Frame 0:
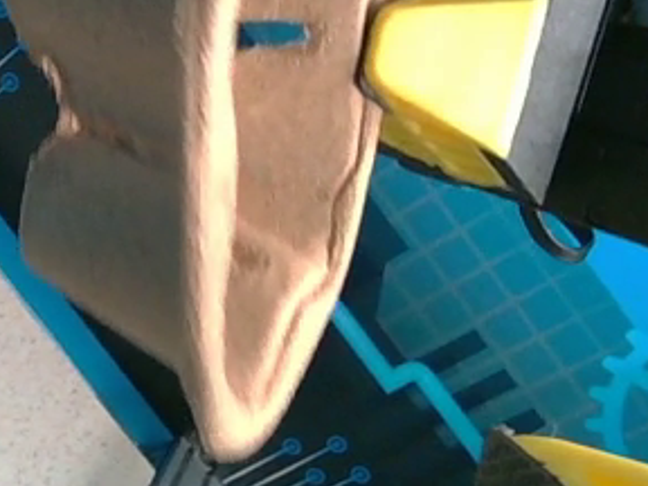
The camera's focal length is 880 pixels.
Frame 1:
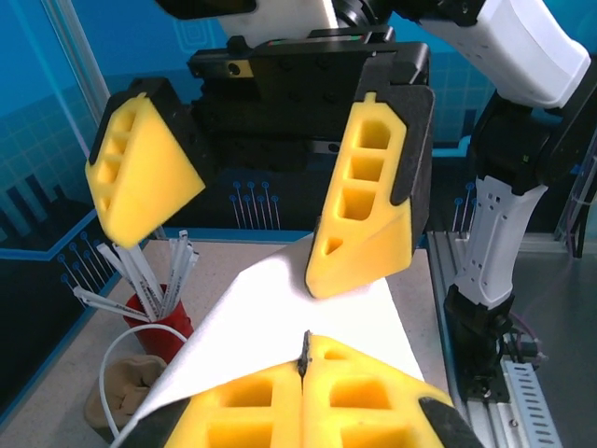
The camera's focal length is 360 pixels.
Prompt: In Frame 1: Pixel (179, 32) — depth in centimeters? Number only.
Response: 70.1

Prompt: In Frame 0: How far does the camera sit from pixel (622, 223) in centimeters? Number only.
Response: 23.1

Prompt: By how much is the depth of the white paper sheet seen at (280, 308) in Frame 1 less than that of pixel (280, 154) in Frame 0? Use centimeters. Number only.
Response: 8.4

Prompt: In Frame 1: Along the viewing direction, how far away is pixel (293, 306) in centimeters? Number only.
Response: 10.2

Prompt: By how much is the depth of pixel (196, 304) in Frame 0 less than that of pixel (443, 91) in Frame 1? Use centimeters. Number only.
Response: 57.6

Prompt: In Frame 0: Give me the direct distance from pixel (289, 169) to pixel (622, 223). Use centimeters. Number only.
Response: 9.3

